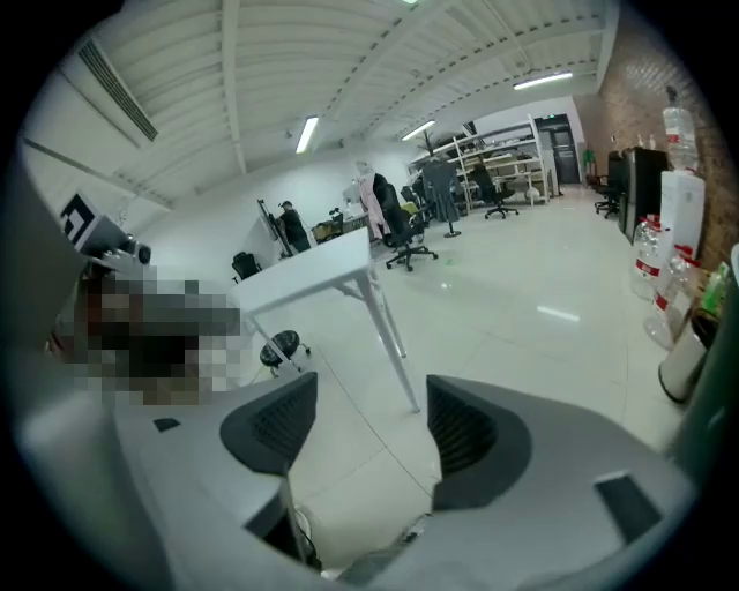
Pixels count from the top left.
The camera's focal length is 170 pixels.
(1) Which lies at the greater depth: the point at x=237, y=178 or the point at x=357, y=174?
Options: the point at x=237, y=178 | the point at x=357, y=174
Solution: the point at x=357, y=174
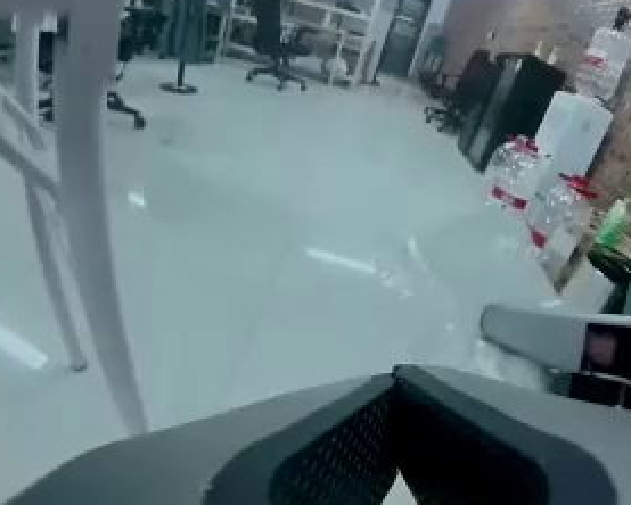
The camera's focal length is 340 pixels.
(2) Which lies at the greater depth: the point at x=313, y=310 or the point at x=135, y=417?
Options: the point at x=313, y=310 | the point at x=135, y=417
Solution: the point at x=313, y=310
